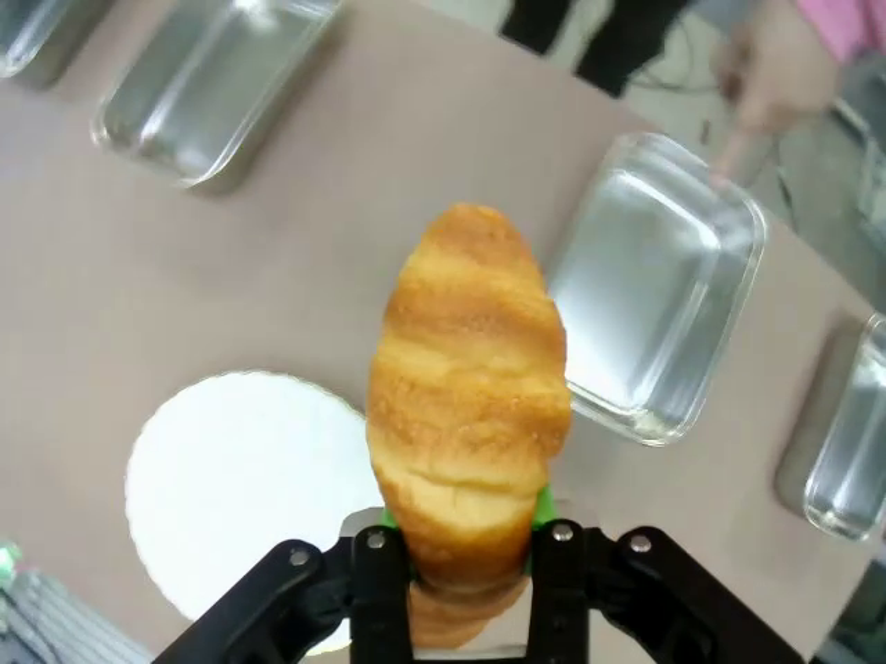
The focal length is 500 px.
- would the bread at (468, 394) be more than 2.2 cm across
- yes
- What's the camera's distance to the container at (654, 270)? (Unit: centimetres)
- 34.2 cm
- Tell me the actual length of the bread at (468, 394). (Unit: centimetres)
- 8.7 cm
